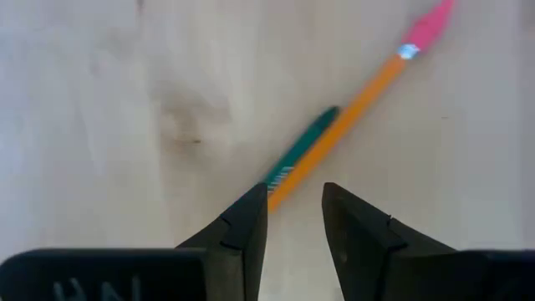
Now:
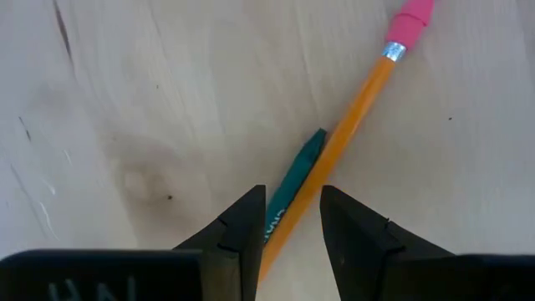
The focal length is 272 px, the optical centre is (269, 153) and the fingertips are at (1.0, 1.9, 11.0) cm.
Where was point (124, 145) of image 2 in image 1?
[166, 89]
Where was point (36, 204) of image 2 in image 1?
[82, 131]
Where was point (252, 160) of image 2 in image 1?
[272, 120]
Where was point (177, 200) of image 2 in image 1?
[204, 144]
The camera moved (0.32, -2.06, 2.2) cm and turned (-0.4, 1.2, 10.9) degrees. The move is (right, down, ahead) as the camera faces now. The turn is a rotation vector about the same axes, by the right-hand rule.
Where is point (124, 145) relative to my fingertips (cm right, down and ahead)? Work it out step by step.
Match in image 1: (166, 89)
Lens distortion: small
With the camera's turn undone = (166, 89) rotated by (0.4, -1.2, -10.9) degrees = (149, 108)
Shift in y = 108 - 145 = -37 px
Pixels from centre = 108 - 153 = -45 px
Depth = (focal length × move down - pixels from centre × move ahead) / shift = (272 × (-2.06) - (-45) × 2.2) / (-37) = (-560.32 - (-99)) / (-37) = -461.32 / (-37) = 12.5 cm
Right of the camera = (x - centre x) × depth / focal length = (124 - 269) × 12.5 / 272 = -6.7 cm
Down from the camera = (y - centre y) × depth / focal length = (145 - 153) × 12.5 / 272 = -0.4 cm
From the fingertips = (right, down, depth) - fingertips = (-6.7, -0.4, 12.5) - (1.0, 1.9, 11.0) = (-7.7, -2.3, 1.5) cm
Is that point where the fingertips would close? no
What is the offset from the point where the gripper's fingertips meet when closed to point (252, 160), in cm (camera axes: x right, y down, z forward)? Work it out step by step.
Match in image 1: (272, 120)
Lens distortion: small
With the camera's turn undone = (272, 120) rotated by (0.4, -1.2, -10.9) degrees = (260, 119)
Shift in y = 119 - 160 = -41 px
Pixels from centre = 119 - 153 = -34 px
Depth = (focal length × move down - pixels from centre × move ahead) / shift = (272 × (-2.06) - (-34) × 2.2) / (-41) = (-560.32 - (-74.8)) / (-41) = -485.52 / (-41) = 11.8 cm
Right of the camera = (x - centre x) × depth / focal length = (252 - 269) × 11.8 / 272 = -0.7 cm
Down from the camera = (y - centre y) × depth / focal length = (160 - 153) × 11.8 / 272 = 0.3 cm
From the fingertips = (right, down, depth) - fingertips = (-0.7, 0.3, 11.8) - (1.0, 1.9, 11.0) = (-1.7, -1.6, 0.8) cm
Is that point where the fingertips would close? maybe
